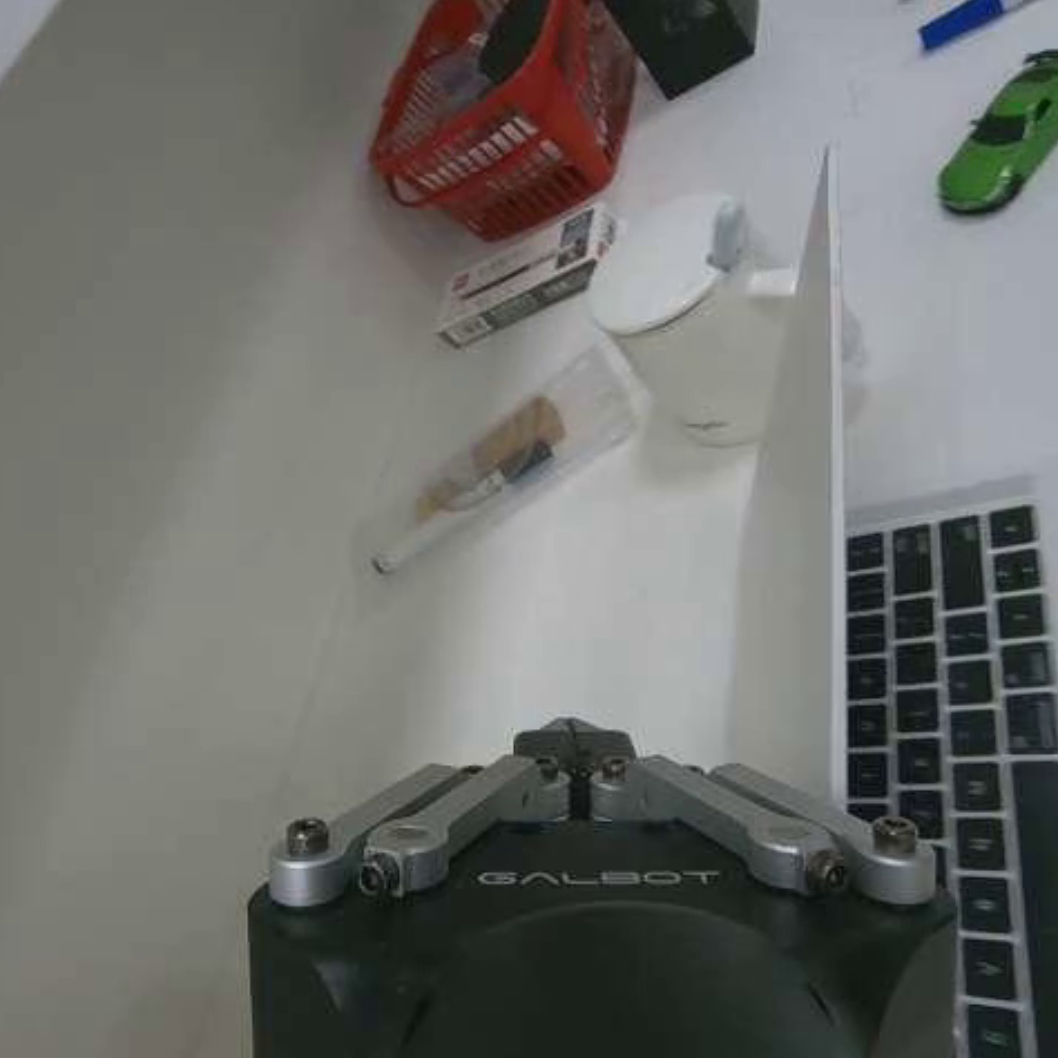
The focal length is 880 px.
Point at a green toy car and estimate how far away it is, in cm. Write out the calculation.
Pixel: (1014, 128)
Endpoints: (984, 107), (1047, 158)
Span in the image = √((1047 − 984)² + (158 − 107)²) = 81 px
True span ≈ 3.9 cm
Distance = focal length × true span ÷ span in the image = 880 × 3.9 ÷ 81 = 42.4 cm
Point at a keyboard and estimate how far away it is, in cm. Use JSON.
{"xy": [947, 668], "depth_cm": 32.2}
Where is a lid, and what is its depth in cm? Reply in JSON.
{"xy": [657, 268], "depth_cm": 40.4}
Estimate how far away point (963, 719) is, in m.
0.309
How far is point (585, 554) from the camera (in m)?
0.486
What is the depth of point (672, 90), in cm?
65.2
